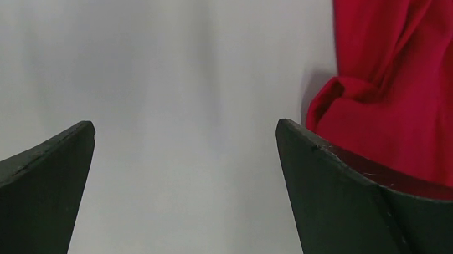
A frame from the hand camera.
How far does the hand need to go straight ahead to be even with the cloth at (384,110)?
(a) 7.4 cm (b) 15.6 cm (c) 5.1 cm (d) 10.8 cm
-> (a)
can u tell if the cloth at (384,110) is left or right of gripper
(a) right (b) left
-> (a)
